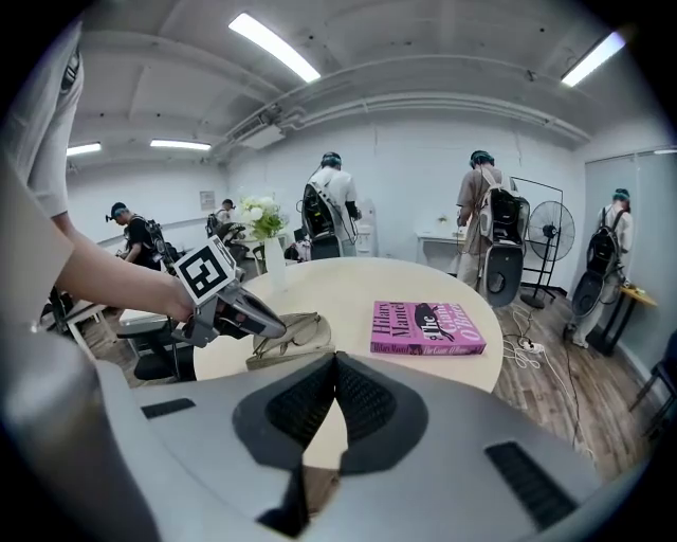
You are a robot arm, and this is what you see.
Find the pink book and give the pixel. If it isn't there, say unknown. x=425, y=327
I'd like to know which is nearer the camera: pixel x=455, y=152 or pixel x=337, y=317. pixel x=337, y=317
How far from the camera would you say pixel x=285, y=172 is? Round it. about 10 ft
